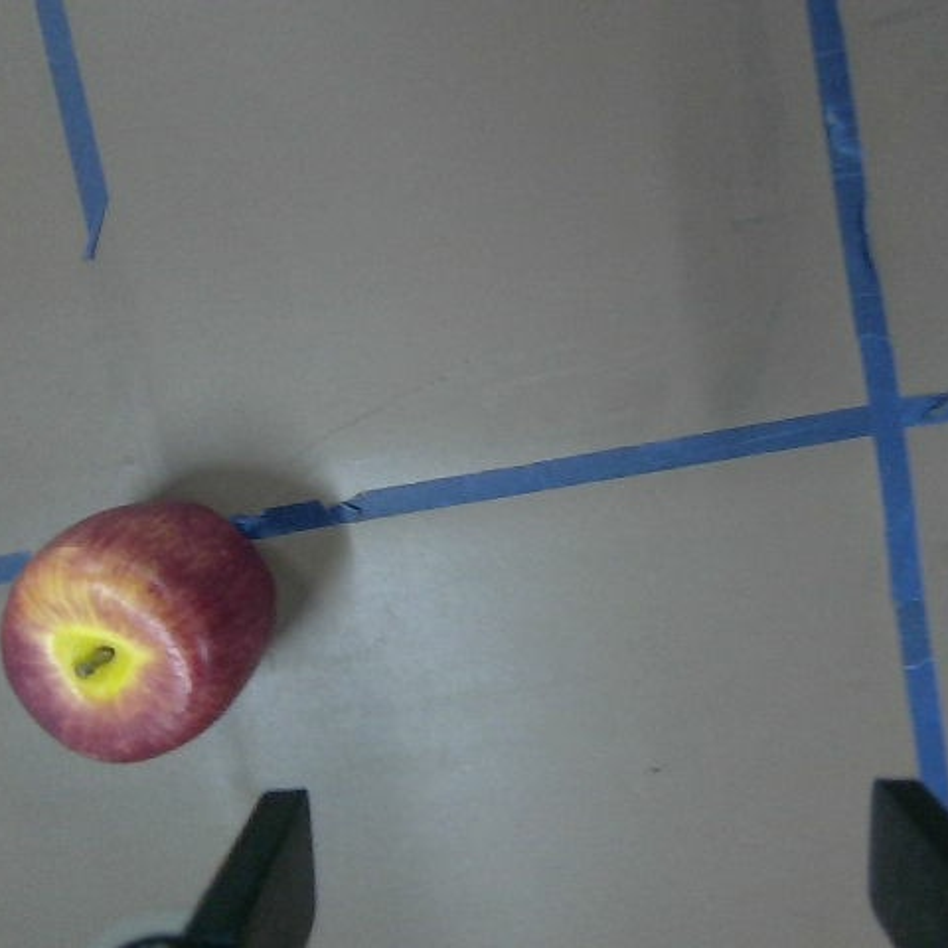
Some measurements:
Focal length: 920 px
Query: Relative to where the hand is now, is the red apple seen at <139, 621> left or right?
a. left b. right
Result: a
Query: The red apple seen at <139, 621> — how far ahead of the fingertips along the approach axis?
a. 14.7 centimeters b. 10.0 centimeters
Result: b
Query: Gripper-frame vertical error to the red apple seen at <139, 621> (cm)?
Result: 0.5 centimeters up
